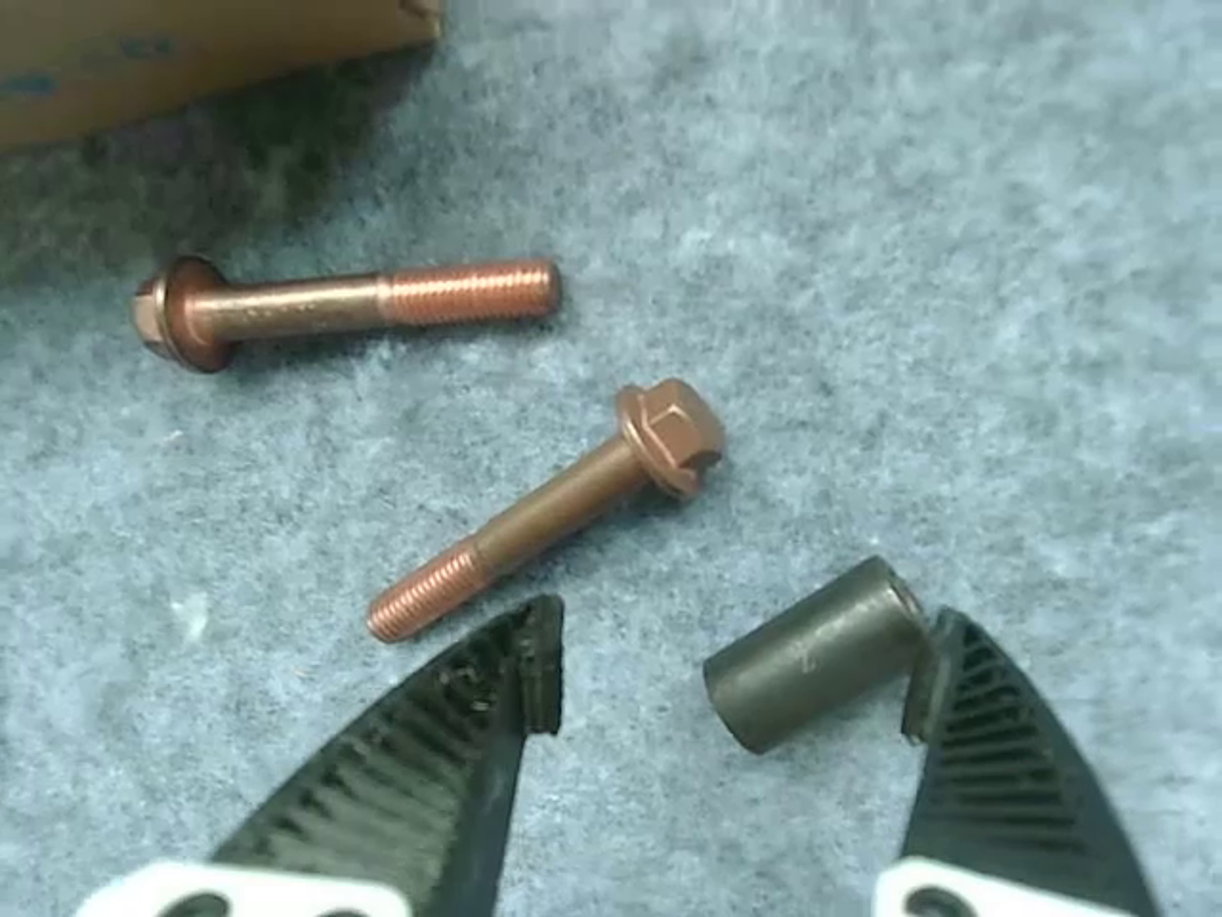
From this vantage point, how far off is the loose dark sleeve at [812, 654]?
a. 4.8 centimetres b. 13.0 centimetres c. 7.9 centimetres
b
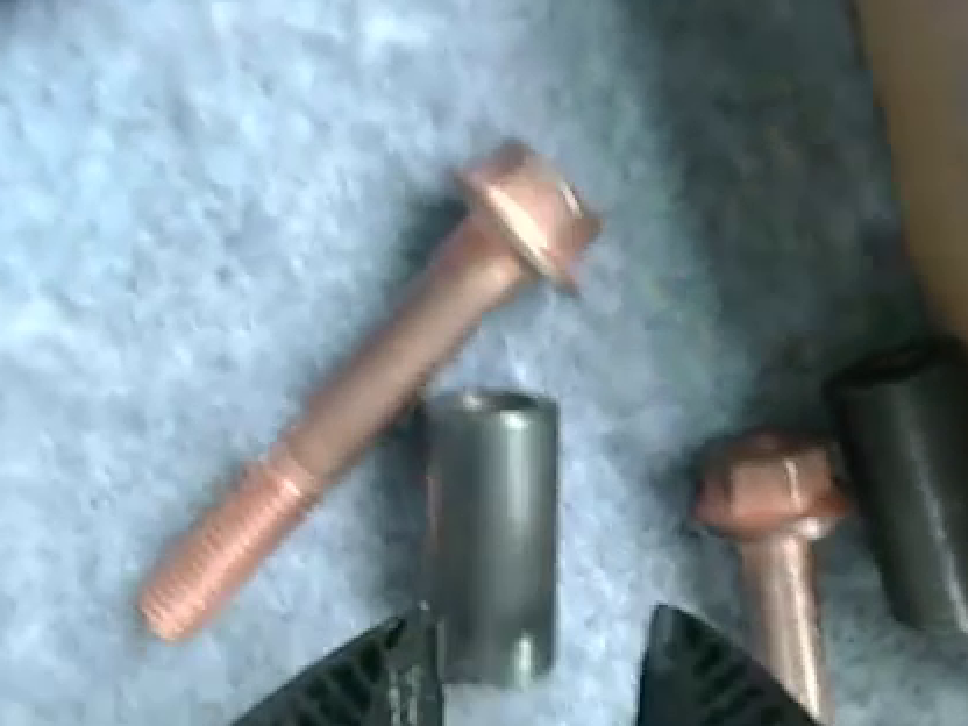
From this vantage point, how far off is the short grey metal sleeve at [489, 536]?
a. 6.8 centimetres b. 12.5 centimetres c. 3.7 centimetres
b
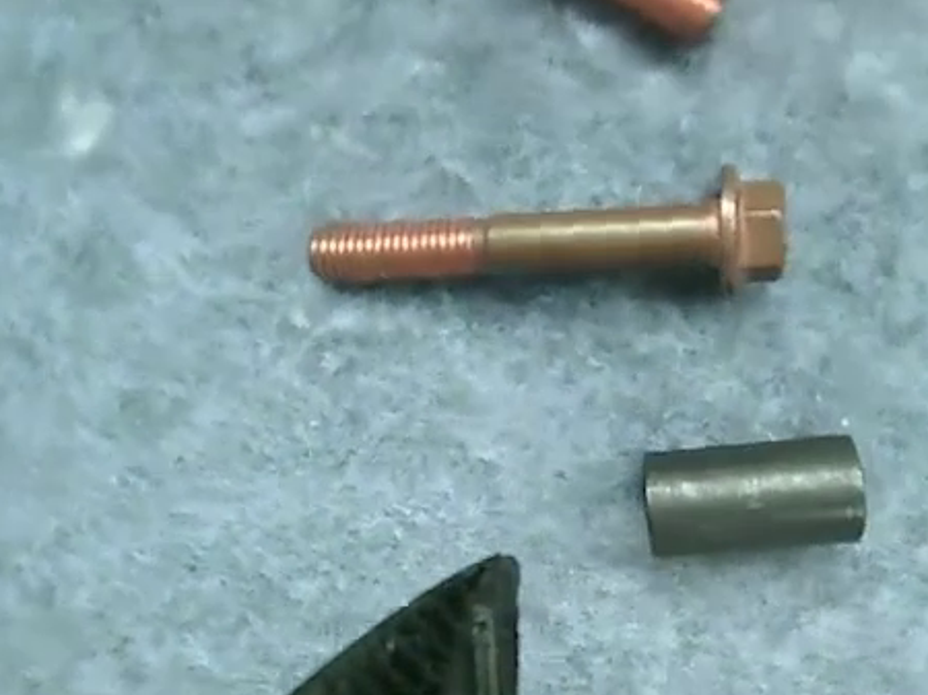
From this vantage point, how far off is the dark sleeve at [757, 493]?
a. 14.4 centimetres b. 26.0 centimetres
a
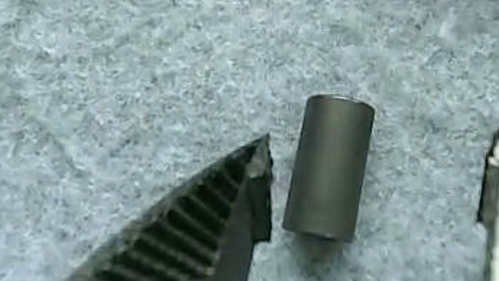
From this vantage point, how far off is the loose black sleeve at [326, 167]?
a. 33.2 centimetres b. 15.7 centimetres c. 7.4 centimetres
b
